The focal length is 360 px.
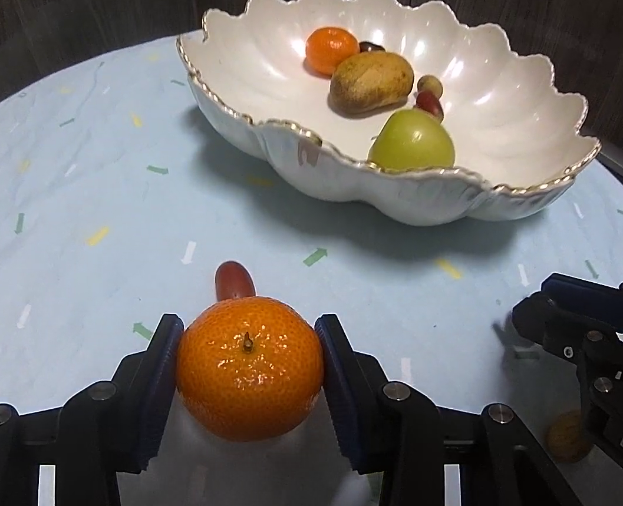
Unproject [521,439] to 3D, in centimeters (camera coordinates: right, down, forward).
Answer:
(4.8, 4.1, 6.2)

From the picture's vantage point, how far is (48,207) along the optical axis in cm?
18.0

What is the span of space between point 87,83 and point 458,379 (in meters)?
0.377

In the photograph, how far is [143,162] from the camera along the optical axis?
212mm

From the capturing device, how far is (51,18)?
29.7 cm

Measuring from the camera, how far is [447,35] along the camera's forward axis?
282 mm

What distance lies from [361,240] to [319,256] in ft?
0.082

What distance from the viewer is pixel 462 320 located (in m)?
0.166

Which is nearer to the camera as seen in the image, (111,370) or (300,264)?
(111,370)

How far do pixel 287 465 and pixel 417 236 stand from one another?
132mm

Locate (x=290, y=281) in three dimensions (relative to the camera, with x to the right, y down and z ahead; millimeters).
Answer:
(-10, 14, 172)

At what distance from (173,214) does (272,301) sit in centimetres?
10.8

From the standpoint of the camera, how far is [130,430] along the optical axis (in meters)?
0.062

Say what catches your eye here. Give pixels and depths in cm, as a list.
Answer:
- orange mandarin [250,370]: 9.1 cm
- red grape [234,281]: 15.6 cm

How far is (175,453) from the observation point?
0.391 ft

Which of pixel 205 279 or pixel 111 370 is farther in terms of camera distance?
pixel 205 279

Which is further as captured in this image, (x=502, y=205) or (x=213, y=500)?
(x=502, y=205)

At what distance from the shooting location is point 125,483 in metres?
0.107
